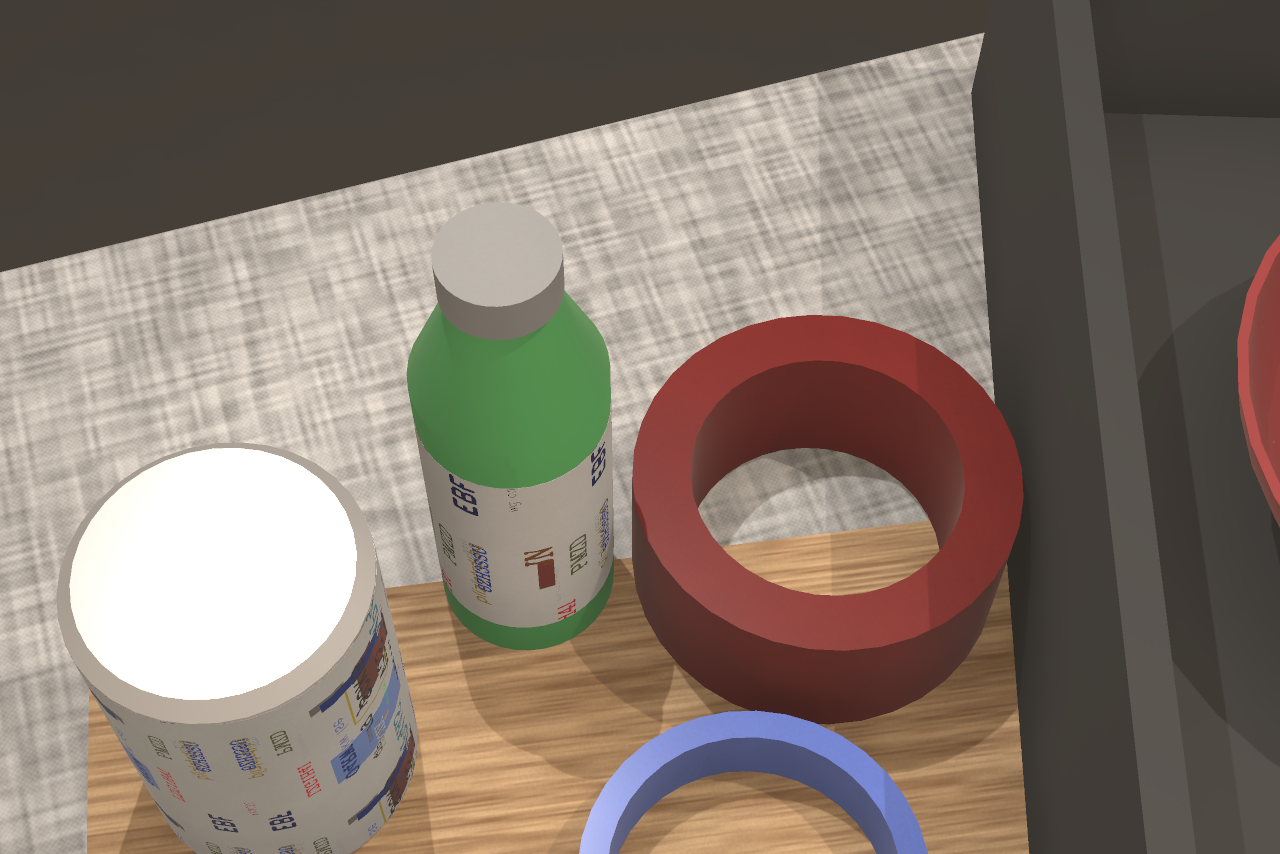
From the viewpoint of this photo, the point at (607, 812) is 49.7 centimetres away.
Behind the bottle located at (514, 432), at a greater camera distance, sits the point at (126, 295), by 16.6 centimetres.
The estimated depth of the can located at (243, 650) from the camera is 42.7 centimetres.
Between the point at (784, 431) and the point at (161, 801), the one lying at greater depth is the point at (784, 431).
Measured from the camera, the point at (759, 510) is 57.6 centimetres away.
